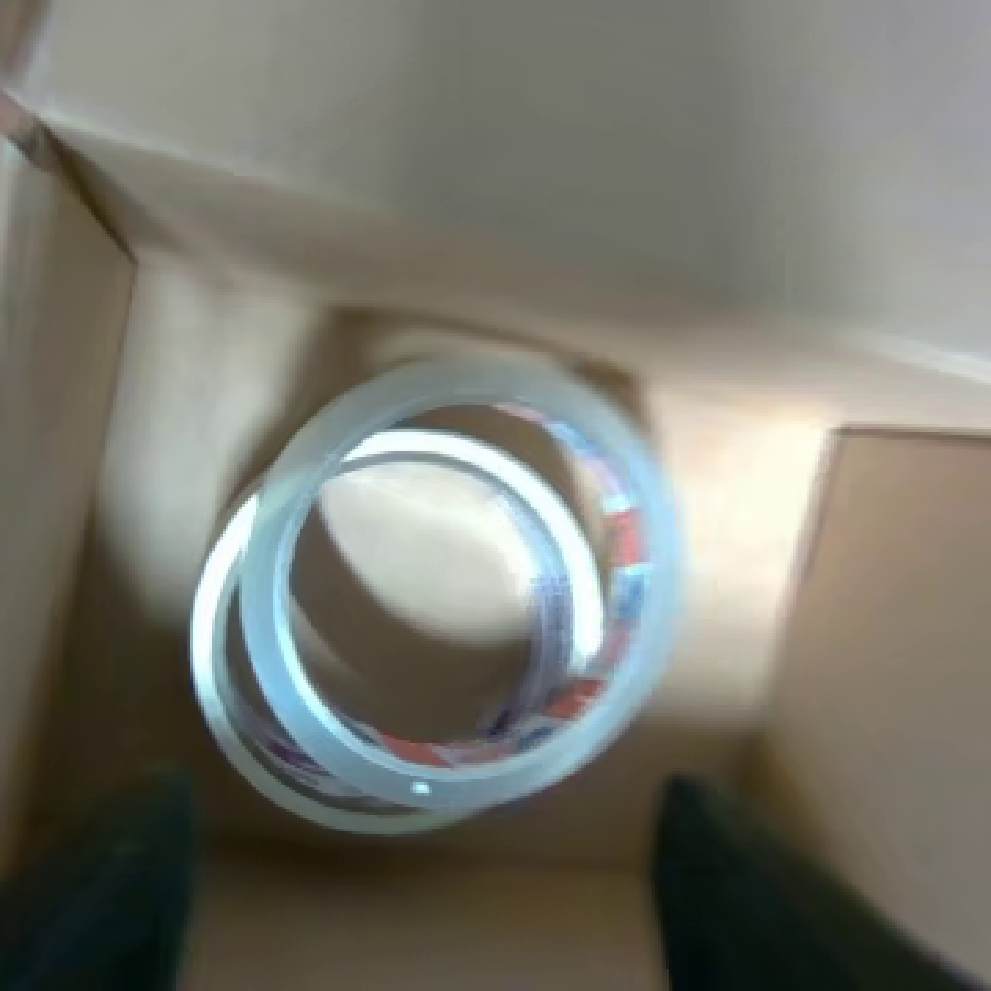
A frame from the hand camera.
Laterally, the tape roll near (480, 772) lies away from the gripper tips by 1.4 cm right.
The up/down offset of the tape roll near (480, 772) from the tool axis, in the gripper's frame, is 6.3 cm down.
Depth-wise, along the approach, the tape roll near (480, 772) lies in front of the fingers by 7.4 cm.
